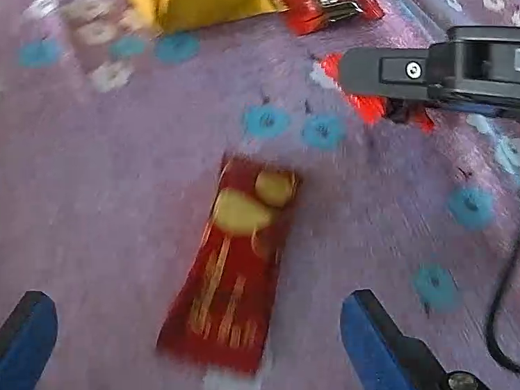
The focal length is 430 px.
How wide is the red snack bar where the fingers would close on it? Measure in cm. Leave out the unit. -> 3.0
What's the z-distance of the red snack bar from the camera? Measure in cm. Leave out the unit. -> 14.8
